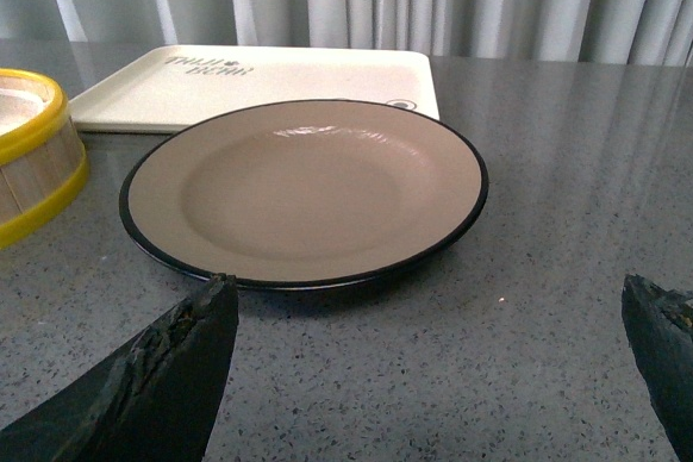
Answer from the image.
In this wrist-cam shot, is the yellow-rimmed wooden steamer basket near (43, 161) on the left or the right side of the fingers? Format: JSON
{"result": "left"}
How far ahead of the fingertips, along the approach axis, is the yellow-rimmed wooden steamer basket (centimetres)? A rough figure will do. Format: JSON
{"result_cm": 21}
Along the line the hand is pointing, how far ahead of the fingertips does the plate near (298, 194) lie (centimetres)? A rough figure will do. Format: JSON
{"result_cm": 22}
Is the plate near (298, 194) leftwards compared to the claw? Format: JSON
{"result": true}
